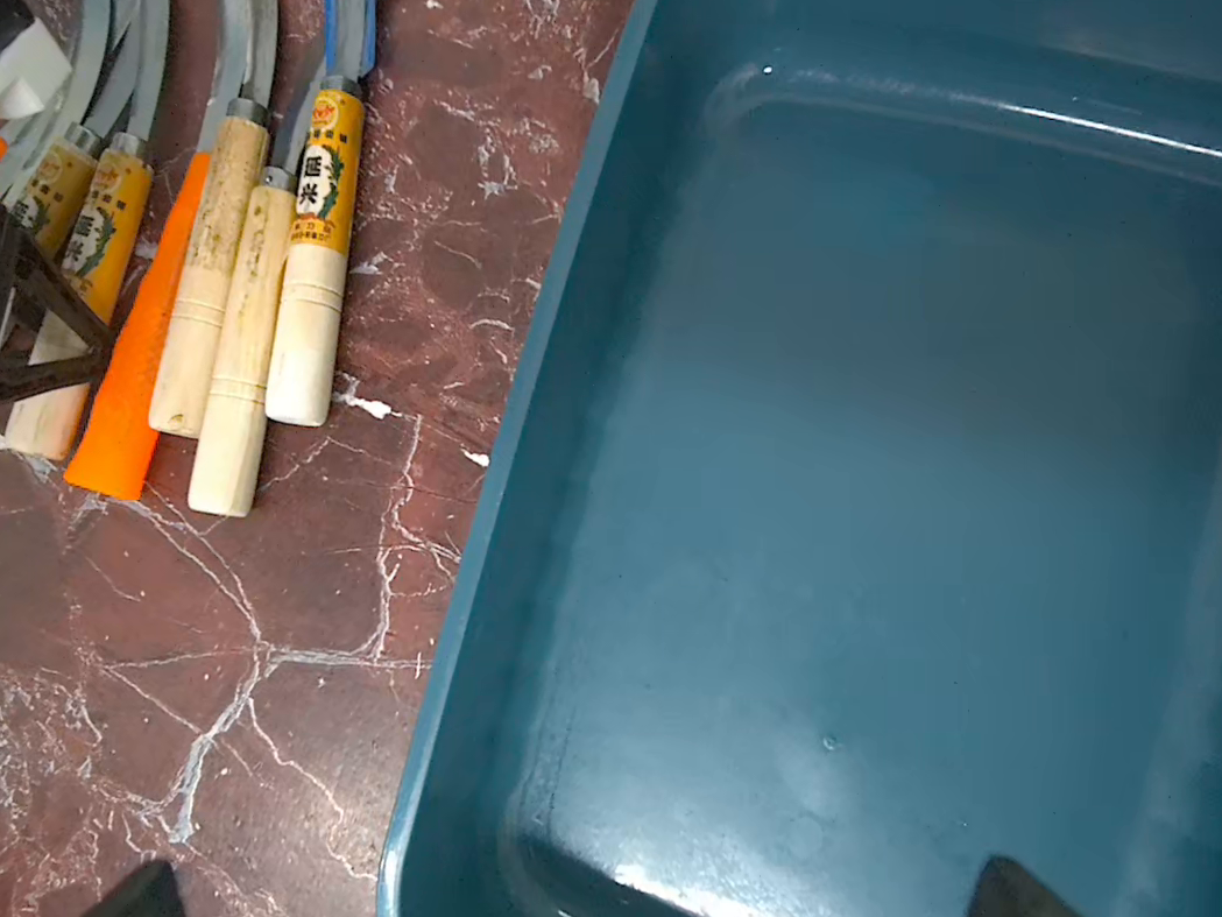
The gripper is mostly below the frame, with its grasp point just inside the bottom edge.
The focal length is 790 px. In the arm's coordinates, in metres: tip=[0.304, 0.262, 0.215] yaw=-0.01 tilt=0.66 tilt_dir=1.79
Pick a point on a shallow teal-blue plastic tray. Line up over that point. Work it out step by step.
Shallow teal-blue plastic tray: pixel (1004, 499)
Where the gripper would land: (665, 704)
Offset right in the picture ≈ 0.118 m
Offset up in the picture ≈ 0.068 m
Picture right, in the arm's axes = (cos(yaw), sin(yaw)) = (cos(-0.01), sin(-0.01)) = (1.000, -0.010)
Picture up, in the arm's axes = (-sin(yaw), cos(yaw)) = (0.010, 1.000)
Move = offset right * picture right + offset up * picture up = 0.118 * (1.000, -0.010) + 0.068 * (0.010, 1.000) = (0.119, 0.067) m
Goal = tip + move = (0.304, 0.262) + (0.119, 0.067) = (0.423, 0.329) m
Length of the move = sqrt(0.119^2 + 0.067^2) = 0.137 m
Lined up before the move (within 0.02 m)? 0.137 >= 0.02, so no
